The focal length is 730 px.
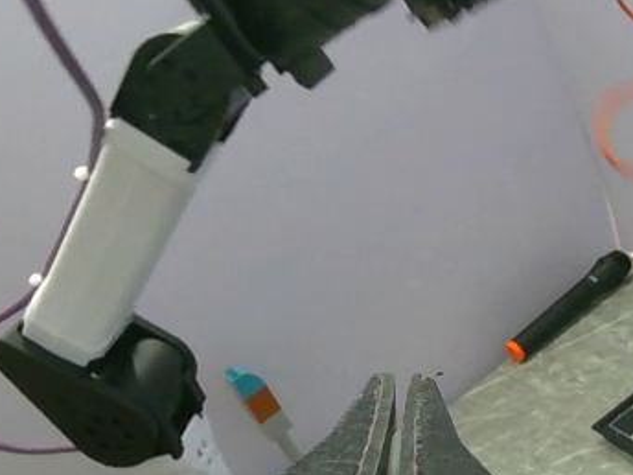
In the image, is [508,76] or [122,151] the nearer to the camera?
[122,151]

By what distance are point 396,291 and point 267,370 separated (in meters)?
0.205

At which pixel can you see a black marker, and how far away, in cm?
(571,306), 102.2 cm

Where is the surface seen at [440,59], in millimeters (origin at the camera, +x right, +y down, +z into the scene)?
(169, -238, 984)

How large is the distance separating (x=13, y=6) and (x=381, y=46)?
415 millimetres

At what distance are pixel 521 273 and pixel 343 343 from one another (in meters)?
0.305

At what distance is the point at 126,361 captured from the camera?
0.530m

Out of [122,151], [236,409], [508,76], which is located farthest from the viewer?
[508,76]

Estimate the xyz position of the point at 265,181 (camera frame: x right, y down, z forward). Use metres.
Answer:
(-0.059, -0.067, 0.912)

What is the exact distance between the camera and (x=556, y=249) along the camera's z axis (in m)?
1.090

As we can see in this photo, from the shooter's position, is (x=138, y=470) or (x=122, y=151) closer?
(x=122, y=151)

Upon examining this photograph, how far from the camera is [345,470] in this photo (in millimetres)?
91

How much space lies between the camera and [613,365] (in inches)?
34.97

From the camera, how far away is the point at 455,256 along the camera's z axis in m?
1.023

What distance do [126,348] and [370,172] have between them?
1.637 feet

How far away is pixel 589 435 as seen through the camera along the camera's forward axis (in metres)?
0.799

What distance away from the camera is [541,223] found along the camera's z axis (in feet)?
3.529

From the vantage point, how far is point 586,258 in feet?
3.657
